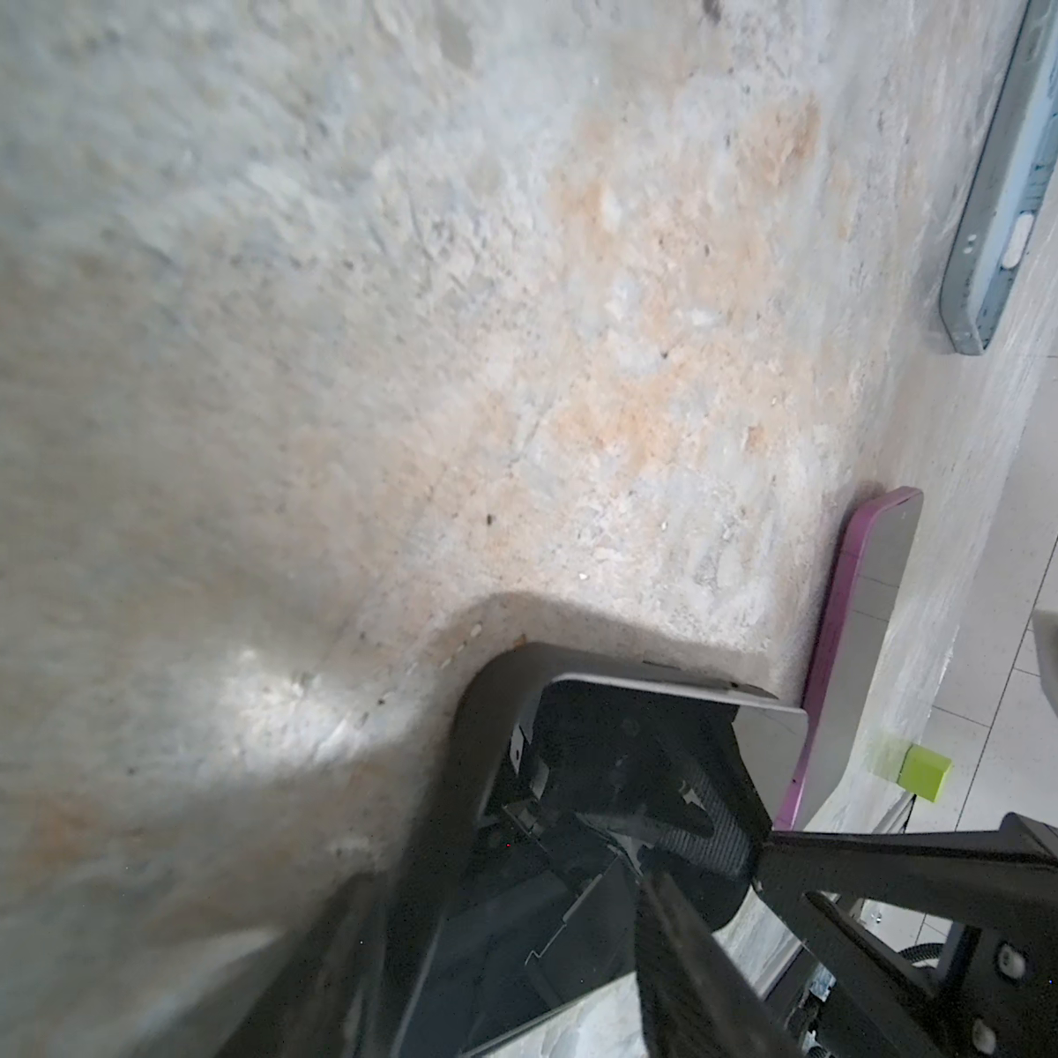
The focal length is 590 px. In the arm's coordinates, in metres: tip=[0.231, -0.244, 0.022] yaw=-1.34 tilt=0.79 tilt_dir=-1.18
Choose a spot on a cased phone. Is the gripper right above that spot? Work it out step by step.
Cased phone: pixel (521, 915)
Going straight down, the gripper lands at: (479, 882)
Offset right in the picture ≈ 0.009 m
Offset up in the picture ≈ -0.014 m
Picture right, in the arm's axes = (cos(yaw), sin(yaw)) = (cos(-1.34), sin(-1.34)) = (0.229, -0.973)
Picture up, in the arm's axes = (-sin(yaw), cos(yaw)) = (0.973, 0.229)
Move = offset right × picture right + offset up × picture up = 0.009 × (0.229, -0.973) + (-0.014) × (0.973, 0.229) = (-0.012, -0.012) m
Target = tip + move = (0.231, -0.244) + (-0.012, -0.012) = (0.219, -0.256) m
Length of the move = √((-0.012)² + (-0.012)²) = 0.017 m
Lined up (within 0.02 m)? 0.017 < 0.02, so yes
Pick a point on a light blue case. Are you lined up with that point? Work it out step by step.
Light blue case: pixel (1024, 175)
Going straight down, the gripper lands at: (479, 882)
Offset right in the picture ≈ 0.298 m
Offset up in the picture ≈ 0.137 m
Picture right, in the arm's axes = (cos(yaw), sin(yaw)) = (cos(-1.34), sin(-1.34)) = (0.229, -0.973)
Picture up, in the arm's axes = (-sin(yaw), cos(yaw)) = (0.973, 0.229)
Move = offset right × picture right + offset up × picture up = 0.298 × (0.229, -0.973) + 0.137 × (0.973, 0.229) = (0.202, -0.259) m
Target = tip + move = (0.231, -0.244) + (0.202, -0.259) = (0.433, -0.503) m
Length of the move = √(0.202² + (-0.259)²) = 0.328 m
Lined up (within 0.02 m)? 0.328 ≥ 0.02, so no
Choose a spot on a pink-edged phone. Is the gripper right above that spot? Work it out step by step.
Pink-edged phone: pixel (860, 622)
Going straight down, the gripper lands at: (479, 882)
Offset right in the picture ≈ 0.210 m
Offset up in the picture ≈ -0.026 m (as if seen from straight overhead; perspective puts the point's pixel above the landing spot)
Picture right, in the arm's axes = (cos(yaw), sin(yaw)) = (cos(-1.34), sin(-1.34)) = (0.229, -0.973)
Picture up, in the arm's axes = (-sin(yaw), cos(yaw)) = (0.973, 0.229)
Move = offset right × picture right + offset up × picture up = 0.210 × (0.229, -0.973) + (-0.026) × (0.973, 0.229) = (0.023, -0.210) m
Target = tip + move = (0.231, -0.244) + (0.023, -0.210) = (0.254, -0.454) m
Length of the move = √(0.023² + (-0.210)²) = 0.211 m
Lined up (within 0.02 m)? 0.211 ≥ 0.02, so no
